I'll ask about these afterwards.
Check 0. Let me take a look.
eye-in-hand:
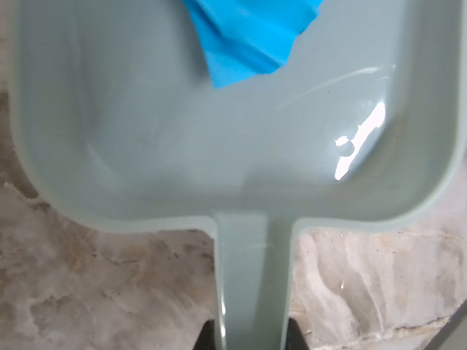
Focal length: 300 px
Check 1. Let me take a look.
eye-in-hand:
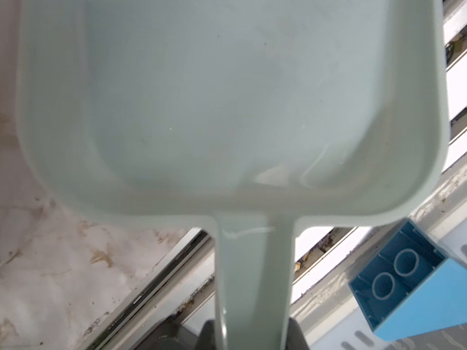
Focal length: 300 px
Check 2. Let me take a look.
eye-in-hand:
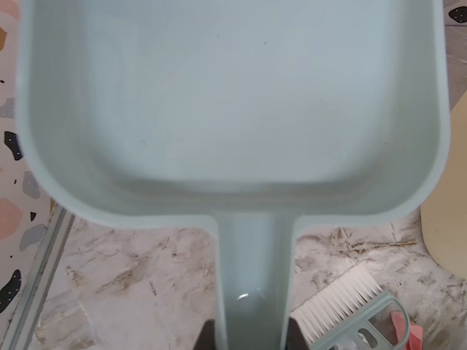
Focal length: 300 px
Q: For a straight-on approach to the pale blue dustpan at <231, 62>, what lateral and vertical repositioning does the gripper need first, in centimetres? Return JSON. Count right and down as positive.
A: {"right_cm": -0.4, "down_cm": -7.1}
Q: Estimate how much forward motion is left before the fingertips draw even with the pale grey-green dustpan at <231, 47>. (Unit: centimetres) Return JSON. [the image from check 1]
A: {"value_cm": 5.2}
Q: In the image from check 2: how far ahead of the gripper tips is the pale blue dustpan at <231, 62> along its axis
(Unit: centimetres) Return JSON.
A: {"value_cm": 5.0}
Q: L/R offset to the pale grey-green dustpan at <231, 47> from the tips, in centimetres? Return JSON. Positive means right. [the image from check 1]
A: {"right_cm": -0.4}
